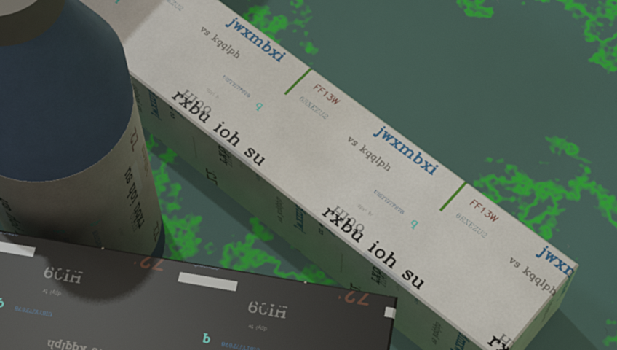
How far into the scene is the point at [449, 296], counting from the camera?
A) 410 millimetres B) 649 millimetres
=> A)
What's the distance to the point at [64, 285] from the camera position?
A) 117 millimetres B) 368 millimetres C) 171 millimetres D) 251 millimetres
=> B)
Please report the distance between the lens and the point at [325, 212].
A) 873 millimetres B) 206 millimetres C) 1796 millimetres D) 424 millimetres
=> D)
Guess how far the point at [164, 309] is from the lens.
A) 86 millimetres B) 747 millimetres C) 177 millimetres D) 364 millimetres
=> D)
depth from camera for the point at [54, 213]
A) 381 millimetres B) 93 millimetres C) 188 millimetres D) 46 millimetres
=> A)
